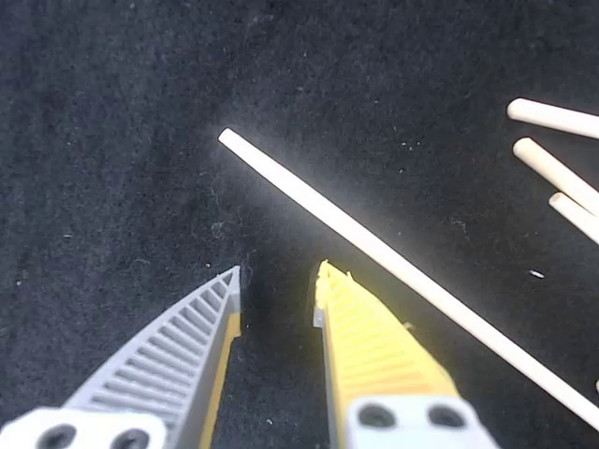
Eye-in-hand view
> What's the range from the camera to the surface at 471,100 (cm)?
Seen from the camera, the surface at 471,100 lies at a depth of 12.5 centimeters.
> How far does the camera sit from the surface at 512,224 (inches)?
The surface at 512,224 is at a depth of 5.1 inches.
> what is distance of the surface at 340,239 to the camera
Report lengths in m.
Along the camera's viewing axis, the surface at 340,239 is 0.129 meters out.
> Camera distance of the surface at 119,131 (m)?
From where the picture was taken, the surface at 119,131 is about 0.124 meters away.
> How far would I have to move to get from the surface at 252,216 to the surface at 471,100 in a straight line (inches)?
A straight line from the surface at 252,216 to the surface at 471,100 would be 2.9 inches long.
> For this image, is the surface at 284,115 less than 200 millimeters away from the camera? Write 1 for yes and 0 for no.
1
